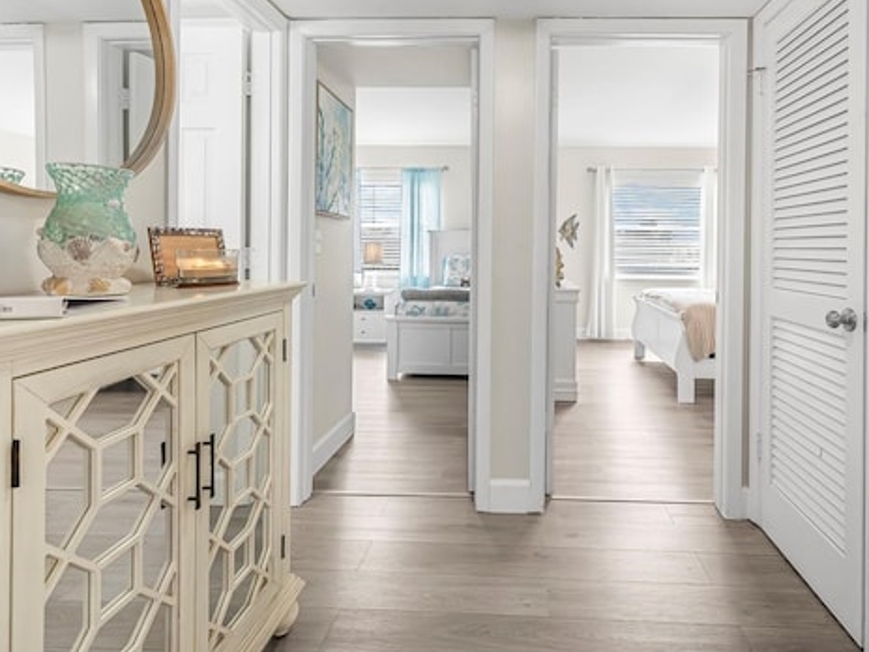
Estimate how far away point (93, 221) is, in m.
1.219
